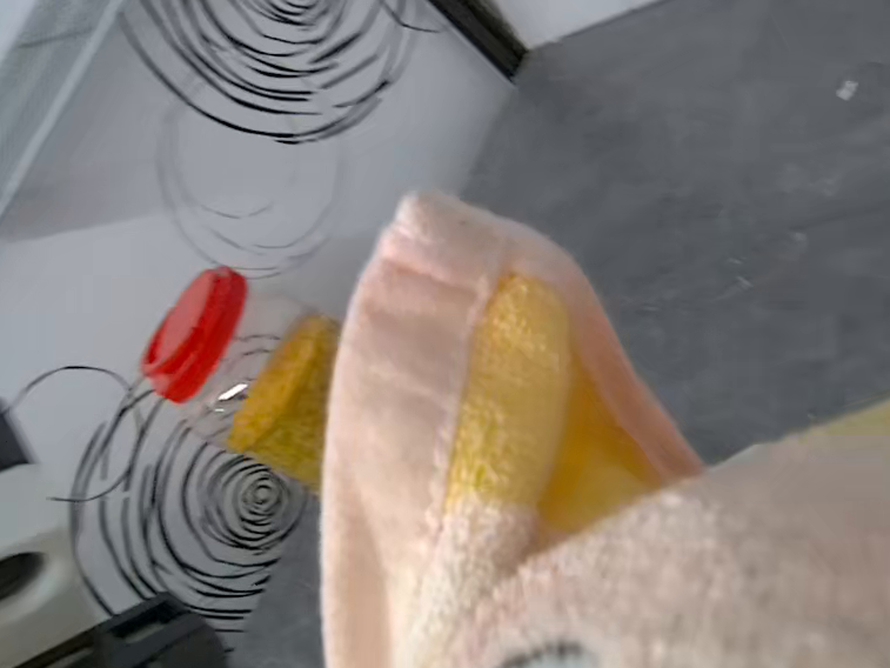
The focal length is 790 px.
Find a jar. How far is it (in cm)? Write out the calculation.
Location: (243, 346)
Edge pixels: (219, 444), (289, 297)
Size in pixels = √((289 − 219)² + (444 − 297)²) = 163 px
Actual size ≈ 12.7 cm
Distance from the camera = focal length × actual size / size in pixels = 790 × 12.7 / 163 = 61.6 cm
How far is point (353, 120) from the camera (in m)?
0.846
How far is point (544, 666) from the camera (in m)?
0.063
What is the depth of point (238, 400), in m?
0.625
